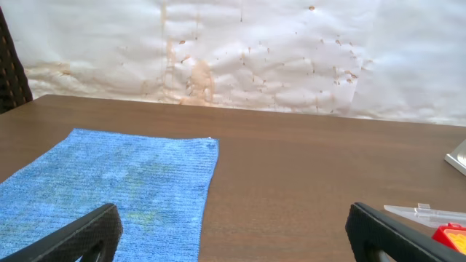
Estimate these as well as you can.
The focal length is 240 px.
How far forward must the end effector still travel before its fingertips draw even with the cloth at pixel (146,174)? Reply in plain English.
The along-axis distance from the fingertips to the cloth at pixel (146,174) works out to 8.9 inches.
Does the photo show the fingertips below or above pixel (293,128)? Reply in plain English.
In the photo, the fingertips are below pixel (293,128).
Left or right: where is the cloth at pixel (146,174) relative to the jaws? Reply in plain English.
For alignment with the cloth at pixel (146,174), the direction of travel is left.
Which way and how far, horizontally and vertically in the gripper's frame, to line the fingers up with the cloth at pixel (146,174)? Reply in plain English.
To center the cloth at pixel (146,174) on the tool axis, the gripper moves 5.7 inches left and 6.0 inches down.
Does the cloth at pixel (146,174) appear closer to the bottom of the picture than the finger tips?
No.
